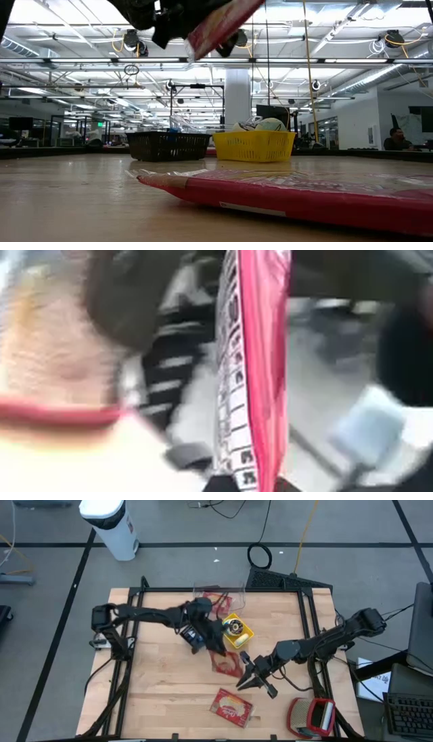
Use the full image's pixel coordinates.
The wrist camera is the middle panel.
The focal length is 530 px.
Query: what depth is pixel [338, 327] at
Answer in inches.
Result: 145.1 in
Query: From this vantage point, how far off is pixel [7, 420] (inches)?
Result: 18.3 in
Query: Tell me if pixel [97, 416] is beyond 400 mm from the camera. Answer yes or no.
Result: yes
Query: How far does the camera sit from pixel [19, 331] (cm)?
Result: 44.4 cm
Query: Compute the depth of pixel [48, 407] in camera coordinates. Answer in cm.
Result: 46.9 cm
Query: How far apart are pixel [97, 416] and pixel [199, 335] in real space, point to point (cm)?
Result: 30.4 cm
